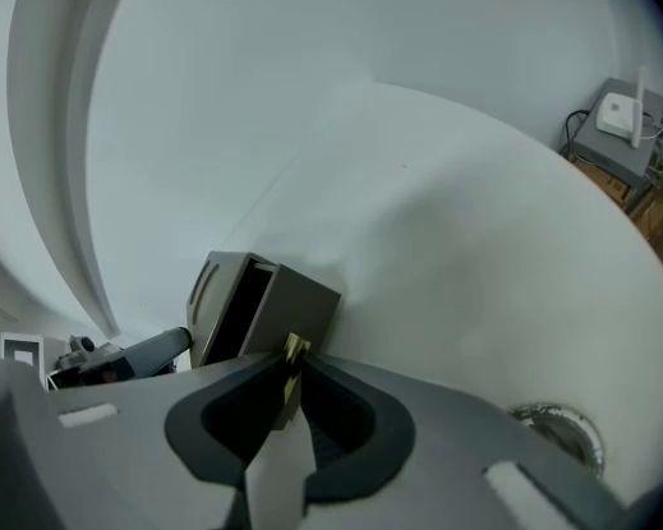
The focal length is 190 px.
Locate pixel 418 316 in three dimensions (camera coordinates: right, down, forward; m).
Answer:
(0.052, 0.030, 0.111)

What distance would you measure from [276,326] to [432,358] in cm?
9.1

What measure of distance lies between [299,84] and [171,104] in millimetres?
282

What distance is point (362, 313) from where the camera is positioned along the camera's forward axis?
0.137 meters

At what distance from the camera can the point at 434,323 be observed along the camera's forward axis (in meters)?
0.103

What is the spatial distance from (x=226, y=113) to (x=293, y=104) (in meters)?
0.143

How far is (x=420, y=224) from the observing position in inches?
5.26

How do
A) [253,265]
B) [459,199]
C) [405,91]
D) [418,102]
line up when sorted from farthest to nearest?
[405,91], [418,102], [253,265], [459,199]

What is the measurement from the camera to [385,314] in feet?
0.412

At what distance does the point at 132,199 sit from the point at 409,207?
2.458 ft

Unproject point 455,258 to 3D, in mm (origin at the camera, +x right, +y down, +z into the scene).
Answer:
(74, -3, 109)

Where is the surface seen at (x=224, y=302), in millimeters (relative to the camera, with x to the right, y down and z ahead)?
(-84, 30, 137)

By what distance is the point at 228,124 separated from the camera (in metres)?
0.320

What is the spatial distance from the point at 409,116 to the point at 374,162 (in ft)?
0.253

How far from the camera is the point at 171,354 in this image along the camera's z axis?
0.406 ft

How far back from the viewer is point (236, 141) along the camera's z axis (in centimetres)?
35.3

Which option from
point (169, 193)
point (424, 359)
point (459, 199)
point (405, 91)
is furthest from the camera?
point (169, 193)

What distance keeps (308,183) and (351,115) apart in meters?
0.161

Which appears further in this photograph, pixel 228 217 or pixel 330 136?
pixel 228 217

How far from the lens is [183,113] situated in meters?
0.272

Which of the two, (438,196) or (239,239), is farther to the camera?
(239,239)

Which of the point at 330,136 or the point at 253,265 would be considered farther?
the point at 330,136

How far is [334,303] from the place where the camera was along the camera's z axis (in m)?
0.135
